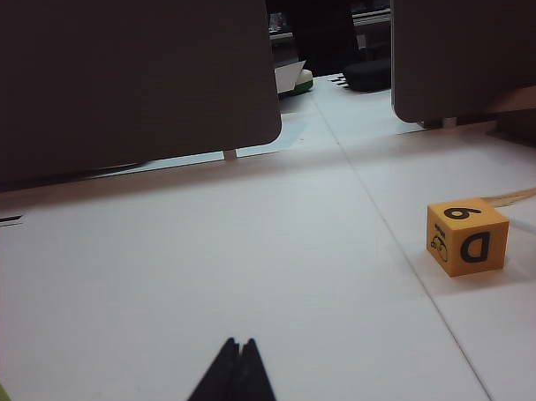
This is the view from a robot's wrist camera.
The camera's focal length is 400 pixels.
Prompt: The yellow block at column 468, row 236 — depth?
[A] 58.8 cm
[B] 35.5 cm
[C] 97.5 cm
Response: [B] 35.5 cm

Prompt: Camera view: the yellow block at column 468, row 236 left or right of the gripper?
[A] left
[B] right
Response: [B] right

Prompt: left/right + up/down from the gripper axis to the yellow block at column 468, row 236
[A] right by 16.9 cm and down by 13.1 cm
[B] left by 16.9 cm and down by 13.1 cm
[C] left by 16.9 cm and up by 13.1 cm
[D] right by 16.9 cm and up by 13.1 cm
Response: [A] right by 16.9 cm and down by 13.1 cm

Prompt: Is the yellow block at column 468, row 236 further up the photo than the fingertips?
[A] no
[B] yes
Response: [B] yes

